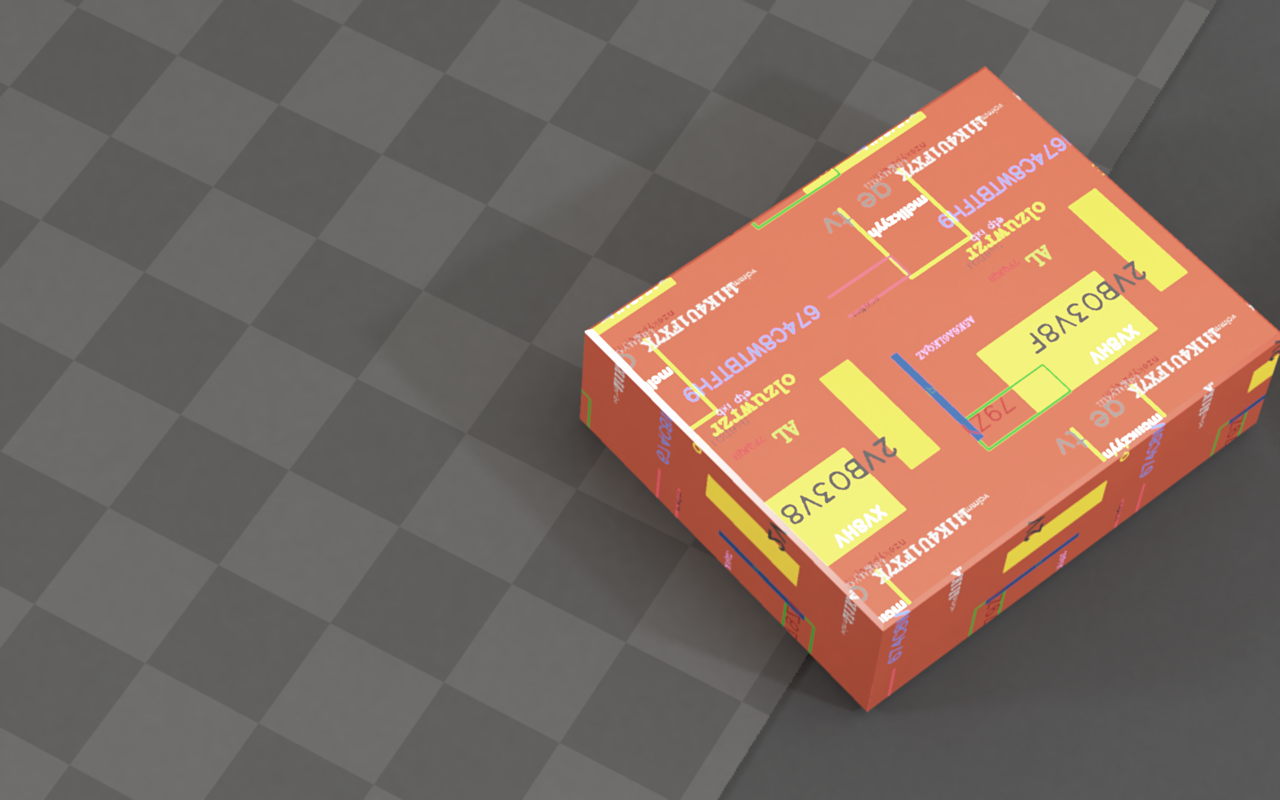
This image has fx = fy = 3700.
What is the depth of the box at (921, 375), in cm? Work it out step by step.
Real span ≈ 9.3 cm
Opposite edges: (700, 541), (1144, 210)
Apparent span = sqrt((1144 - 700)^2 + (541 - 210)^2) = 554 px
Depth = focal length * real span / apparent span = 3700 * 9.3 / 554 = 62.1 cm
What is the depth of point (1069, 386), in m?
0.60
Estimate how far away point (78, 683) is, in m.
0.59
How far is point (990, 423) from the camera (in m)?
0.59
